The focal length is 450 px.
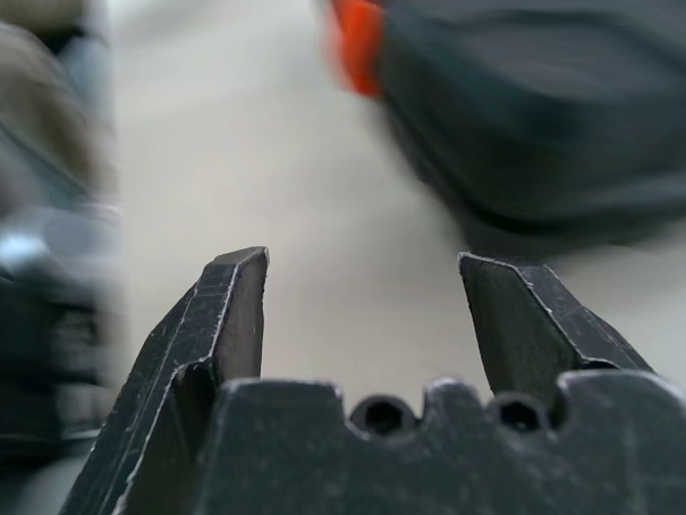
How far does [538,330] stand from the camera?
0.071m

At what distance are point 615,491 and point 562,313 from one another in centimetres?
2.7

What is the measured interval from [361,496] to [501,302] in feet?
0.162

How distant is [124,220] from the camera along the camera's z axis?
201mm

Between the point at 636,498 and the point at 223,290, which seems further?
the point at 223,290

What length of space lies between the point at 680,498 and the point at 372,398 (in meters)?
0.035

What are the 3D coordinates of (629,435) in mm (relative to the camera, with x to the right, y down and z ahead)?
(34, 21, 53)

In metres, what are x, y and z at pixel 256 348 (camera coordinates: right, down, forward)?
(-0.017, 0.018, 0.087)

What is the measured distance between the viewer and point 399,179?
7.13 inches

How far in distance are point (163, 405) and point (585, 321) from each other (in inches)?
2.41

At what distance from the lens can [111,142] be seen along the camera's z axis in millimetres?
240

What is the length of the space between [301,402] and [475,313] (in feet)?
0.177

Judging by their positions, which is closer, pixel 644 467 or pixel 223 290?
pixel 644 467

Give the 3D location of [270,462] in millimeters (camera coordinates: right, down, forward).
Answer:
(-8, 23, 50)

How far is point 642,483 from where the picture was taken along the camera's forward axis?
0.048 metres

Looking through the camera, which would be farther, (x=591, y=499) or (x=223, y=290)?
(x=223, y=290)

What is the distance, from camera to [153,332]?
2.67 inches

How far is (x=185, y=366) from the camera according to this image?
60 millimetres

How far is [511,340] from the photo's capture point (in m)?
0.080

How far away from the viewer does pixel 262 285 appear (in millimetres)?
99
